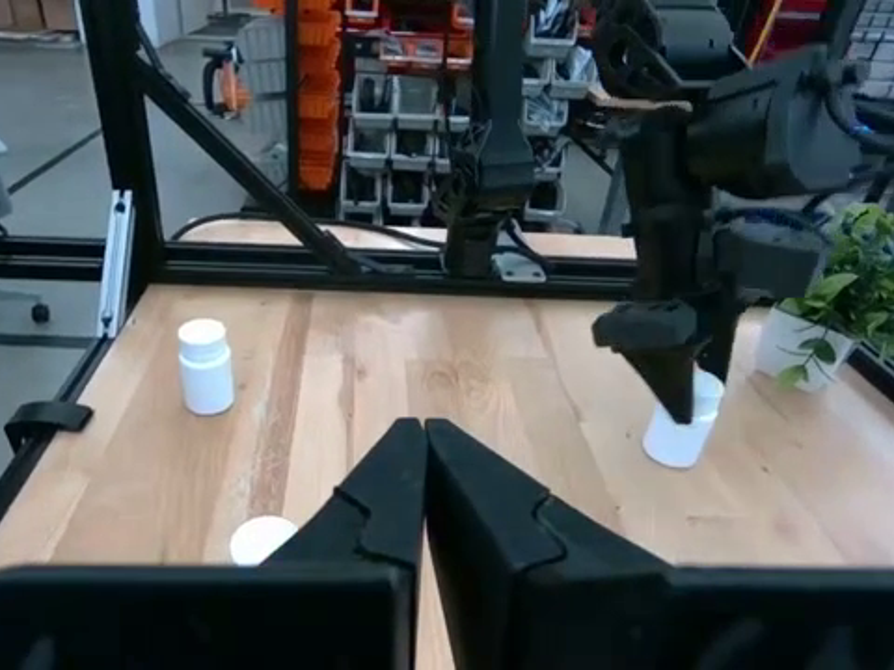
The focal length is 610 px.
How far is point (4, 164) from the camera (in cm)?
324.6
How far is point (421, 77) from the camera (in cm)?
200.8
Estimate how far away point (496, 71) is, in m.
0.563
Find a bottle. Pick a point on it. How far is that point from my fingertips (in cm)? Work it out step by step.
Where the fingertips would meet: pixel (419, 439), depth ≈ 10.9 cm
Bottle: pixel (205, 361), depth ≈ 46.2 cm
Ahead = object depth - fingertip depth = 46.2 - 10.9 = 35.3 cm
Right of the fingertips ≈ -12.9 cm
Down from the fingertips ≈ 0.1 cm
Distance = sqrt(ahead^2 + right^2 + down^2) = sqrt(35.3^2 + (-12.9)^2 + 0.1^2) = 37.6 cm
